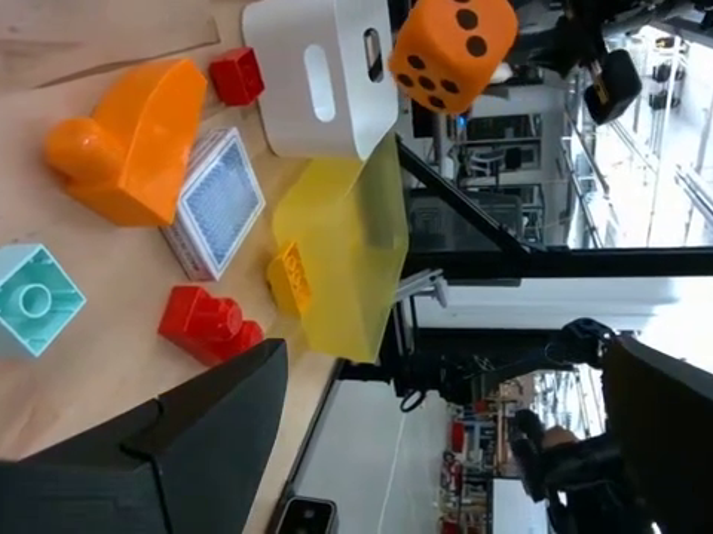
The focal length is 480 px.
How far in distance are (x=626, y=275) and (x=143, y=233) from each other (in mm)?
625

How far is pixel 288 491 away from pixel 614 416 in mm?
416

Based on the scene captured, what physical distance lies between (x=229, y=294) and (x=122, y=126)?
0.157 m

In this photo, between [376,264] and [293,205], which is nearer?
[293,205]

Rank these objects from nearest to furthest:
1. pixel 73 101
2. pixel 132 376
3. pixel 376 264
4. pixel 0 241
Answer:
pixel 0 241, pixel 73 101, pixel 132 376, pixel 376 264

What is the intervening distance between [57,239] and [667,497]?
25.0 centimetres

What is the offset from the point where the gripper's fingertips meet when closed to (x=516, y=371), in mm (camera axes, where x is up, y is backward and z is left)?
(-162, -705, -258)

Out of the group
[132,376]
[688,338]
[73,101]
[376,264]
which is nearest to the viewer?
[73,101]

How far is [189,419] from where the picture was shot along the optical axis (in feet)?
0.232

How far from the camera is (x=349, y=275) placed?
1.429ft

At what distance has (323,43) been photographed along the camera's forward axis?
366 millimetres

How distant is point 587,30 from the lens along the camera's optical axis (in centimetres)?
37.6

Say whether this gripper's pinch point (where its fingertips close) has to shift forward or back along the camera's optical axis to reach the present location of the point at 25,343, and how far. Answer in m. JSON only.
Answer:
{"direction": "forward", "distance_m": 0.084}

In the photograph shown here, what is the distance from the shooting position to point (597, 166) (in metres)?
4.177

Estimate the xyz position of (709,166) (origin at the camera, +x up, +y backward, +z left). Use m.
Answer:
(0.871, -3.887, -3.053)

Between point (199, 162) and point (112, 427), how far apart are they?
0.869 feet

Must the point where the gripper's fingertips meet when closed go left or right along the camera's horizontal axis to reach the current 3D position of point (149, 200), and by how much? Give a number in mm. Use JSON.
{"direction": "left", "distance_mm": 120}

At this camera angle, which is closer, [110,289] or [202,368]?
[110,289]

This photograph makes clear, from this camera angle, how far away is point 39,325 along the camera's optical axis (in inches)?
7.81

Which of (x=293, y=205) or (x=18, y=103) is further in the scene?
(x=293, y=205)

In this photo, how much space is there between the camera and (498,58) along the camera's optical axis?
365 mm

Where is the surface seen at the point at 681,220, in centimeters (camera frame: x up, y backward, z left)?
(40.7, -391.9, -281.5)

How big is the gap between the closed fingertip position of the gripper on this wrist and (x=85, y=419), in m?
0.211

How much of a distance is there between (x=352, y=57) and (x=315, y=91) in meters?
0.041

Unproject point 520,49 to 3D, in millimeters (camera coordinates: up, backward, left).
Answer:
(184, -397, -139)

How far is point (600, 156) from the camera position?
13.833 ft

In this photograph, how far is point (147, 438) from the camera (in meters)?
0.065
